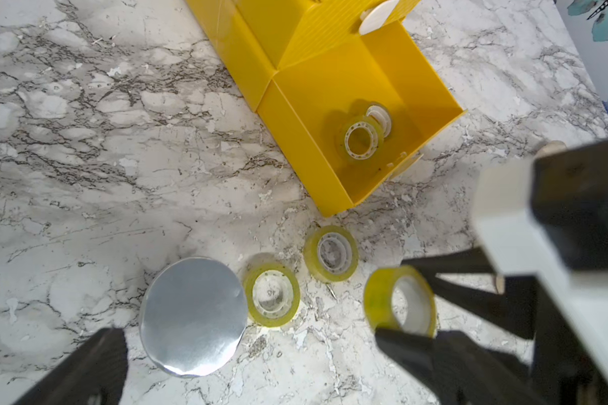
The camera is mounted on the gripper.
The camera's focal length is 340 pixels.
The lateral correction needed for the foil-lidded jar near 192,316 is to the left.
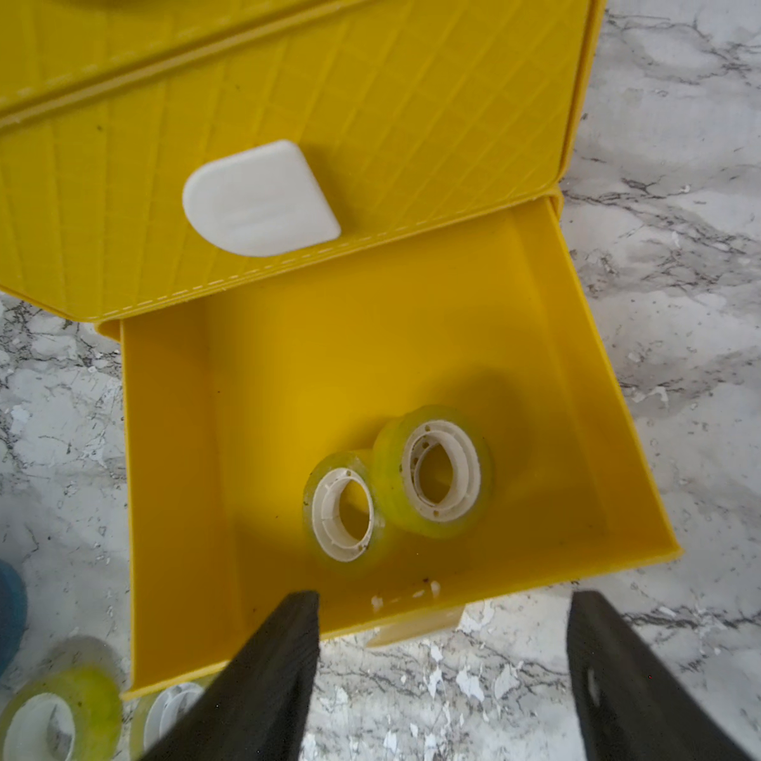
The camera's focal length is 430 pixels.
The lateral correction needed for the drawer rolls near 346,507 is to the left.
